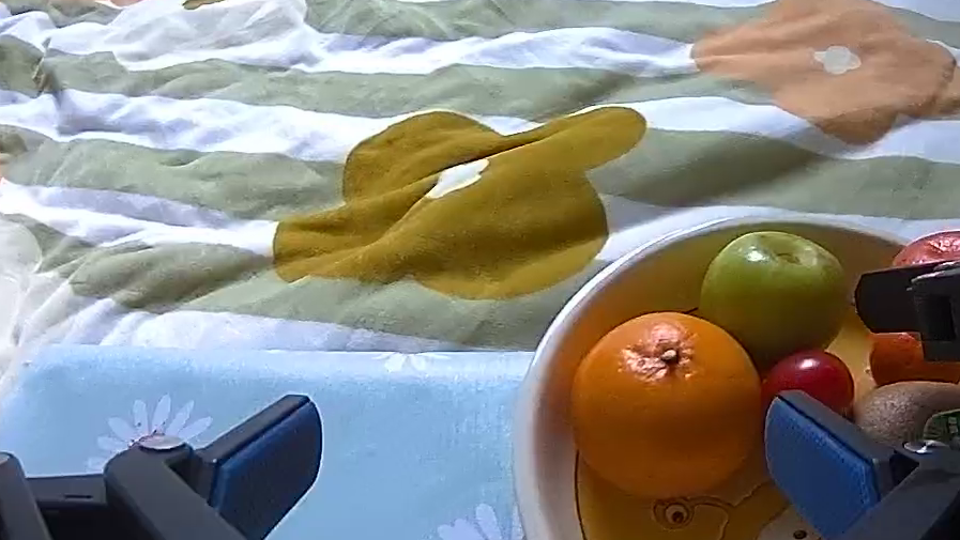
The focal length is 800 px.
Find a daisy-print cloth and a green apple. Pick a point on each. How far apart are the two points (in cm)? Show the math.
Daisy-print cloth: at (384, 446), depth ~ 27.5 cm
Green apple: at (770, 297), depth ~ 25.7 cm
Difference across the image ~ 14.3 cm
Depth difference = 27.5 - 25.7 = 1.8 cm
Straight-line distance = sqrt(difference across the image**2 + depth difference**2) = sqrt(14.3**2 + 1.8**2) = 14.4 cm
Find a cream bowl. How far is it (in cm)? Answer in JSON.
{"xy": [546, 423], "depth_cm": 24.4}
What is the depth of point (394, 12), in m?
0.839
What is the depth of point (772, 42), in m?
0.788
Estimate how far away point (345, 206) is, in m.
0.638
